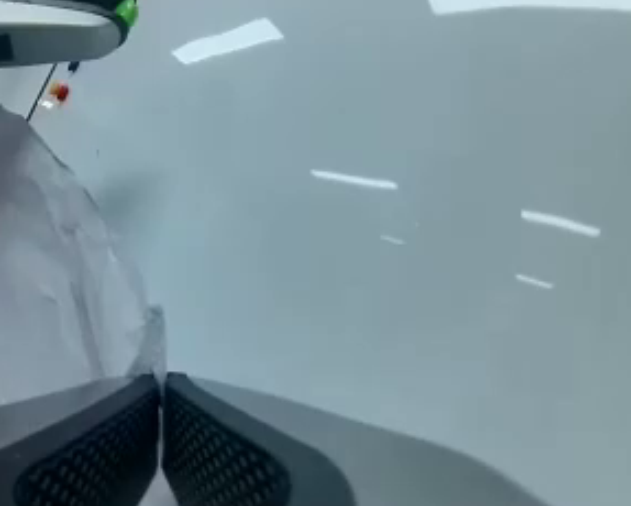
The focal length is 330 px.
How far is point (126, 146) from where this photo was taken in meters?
0.224

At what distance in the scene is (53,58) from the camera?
114 millimetres

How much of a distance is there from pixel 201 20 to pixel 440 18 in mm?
183

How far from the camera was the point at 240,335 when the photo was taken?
147 millimetres

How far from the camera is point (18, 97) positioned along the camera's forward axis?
1615 millimetres

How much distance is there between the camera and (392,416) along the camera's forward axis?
0.117 metres

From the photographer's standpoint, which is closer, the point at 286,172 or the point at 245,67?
the point at 286,172

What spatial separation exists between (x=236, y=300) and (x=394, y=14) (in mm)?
157

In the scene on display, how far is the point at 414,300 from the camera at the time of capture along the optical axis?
0.124m

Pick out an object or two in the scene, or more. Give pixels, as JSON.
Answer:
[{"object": "paper", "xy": [27, 262]}]

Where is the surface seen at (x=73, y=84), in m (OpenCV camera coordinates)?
(-0.319, -0.240, 0.340)

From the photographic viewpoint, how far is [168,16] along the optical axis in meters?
0.249

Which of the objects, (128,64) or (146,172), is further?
(128,64)

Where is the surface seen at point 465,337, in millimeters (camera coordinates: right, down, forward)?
(50, 27, 115)

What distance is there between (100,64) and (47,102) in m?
0.200

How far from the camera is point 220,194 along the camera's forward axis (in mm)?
166

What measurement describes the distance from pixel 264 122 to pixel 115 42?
92mm

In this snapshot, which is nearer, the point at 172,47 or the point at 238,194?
the point at 238,194
